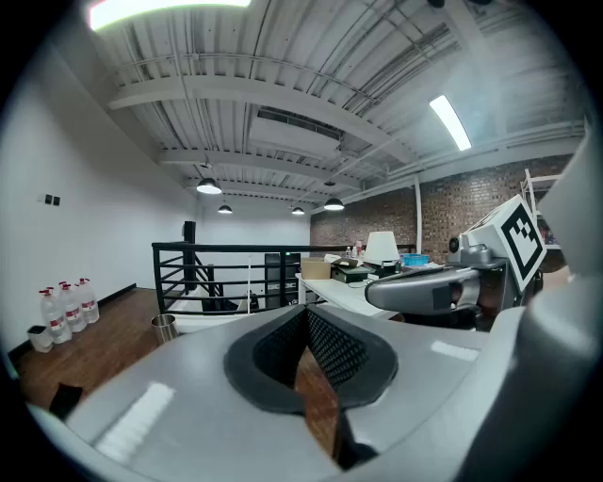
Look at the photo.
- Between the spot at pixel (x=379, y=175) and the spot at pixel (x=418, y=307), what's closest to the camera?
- The spot at pixel (x=418, y=307).
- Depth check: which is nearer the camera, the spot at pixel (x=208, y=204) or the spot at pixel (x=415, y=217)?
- The spot at pixel (x=415, y=217).
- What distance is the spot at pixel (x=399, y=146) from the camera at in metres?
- About 2.17 meters.
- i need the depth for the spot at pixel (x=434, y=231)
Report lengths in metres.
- About 2.32 meters.
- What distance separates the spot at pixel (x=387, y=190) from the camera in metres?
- About 3.44 meters.
